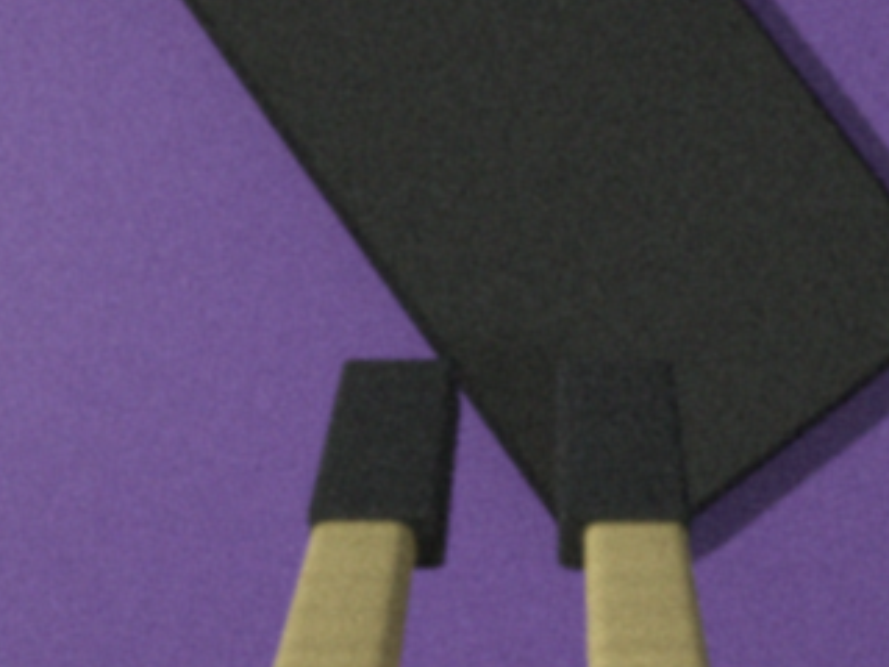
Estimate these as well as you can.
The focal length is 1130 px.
Euclidean distance to the phone from fingertips ... 3.3 inches
point (251, 334) separation from fingertips ... 3.3 inches
point (462, 243) axial distance ahead of gripper ... 2.5 inches
point (462, 243) lateral position vs fingertips ... 0.4 inches to the left
